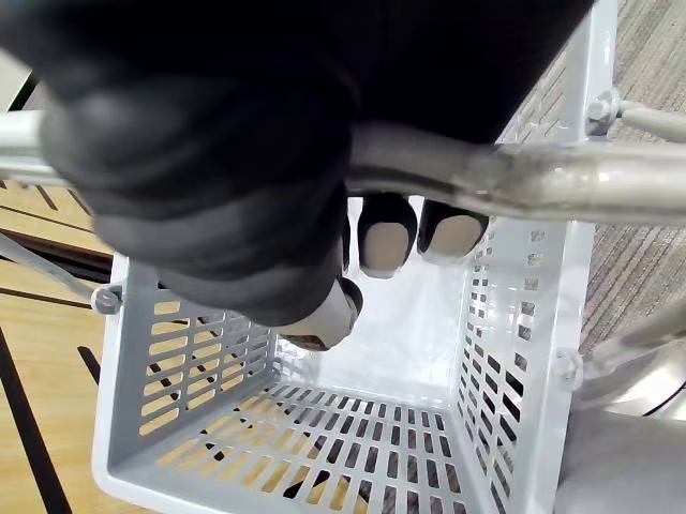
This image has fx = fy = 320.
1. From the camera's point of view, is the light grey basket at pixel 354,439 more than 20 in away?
No.
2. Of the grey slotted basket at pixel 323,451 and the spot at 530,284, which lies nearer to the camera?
The spot at 530,284.
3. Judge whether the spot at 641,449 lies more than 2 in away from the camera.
Yes.
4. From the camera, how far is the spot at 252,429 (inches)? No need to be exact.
11 in.
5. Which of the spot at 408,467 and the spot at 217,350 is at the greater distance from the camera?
The spot at 217,350.
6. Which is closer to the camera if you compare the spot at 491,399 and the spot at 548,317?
The spot at 548,317.
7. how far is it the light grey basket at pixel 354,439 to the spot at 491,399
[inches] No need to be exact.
5 in.
